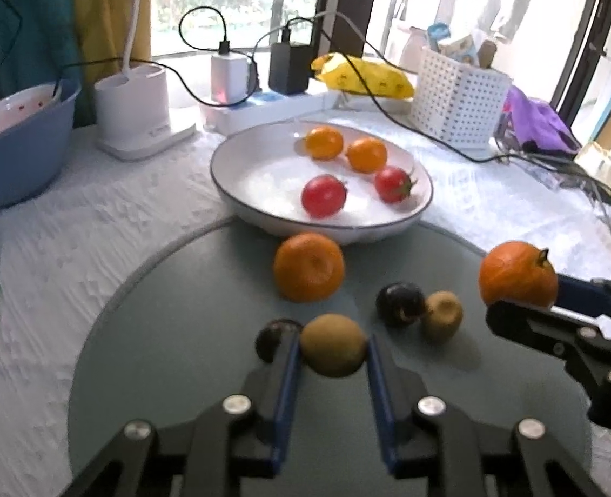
Q: Along the viewing direction, how far away is the dark plum at (400, 305)? I need it in mm. Answer in JSON.
A: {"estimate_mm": 172}
Q: The mid-sized orange at (308, 266) from the dark plum at (400, 305), distance? I need it in mm. Answer in JSON.
A: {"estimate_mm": 54}
Q: What's the distance from my viewpoint to the brown kiwi at (334, 345)? I need it in mm. Answer in JSON.
A: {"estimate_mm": 109}
Q: distance camera the mid-sized orange at (308, 266)
I need it in mm. Answer in JSON.
A: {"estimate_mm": 173}
Q: The surface at (276, 424) to the surface at (78, 266), how far? I need it in mm. Answer in JSON.
A: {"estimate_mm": 195}
Q: How much depth separates the grey round mat at (145, 345) from the surface at (111, 149)? I need it in mm. Answer in JSON.
A: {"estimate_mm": 134}
Q: Give the depth of the surface at (78, 266) relative to the camera. I need it in mm. Answer in JSON.
A: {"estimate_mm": 190}
Q: How far away from the viewer does the white perforated basket at (458, 96) sit? I need it in mm. Answer in JSON.
A: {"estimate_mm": 331}
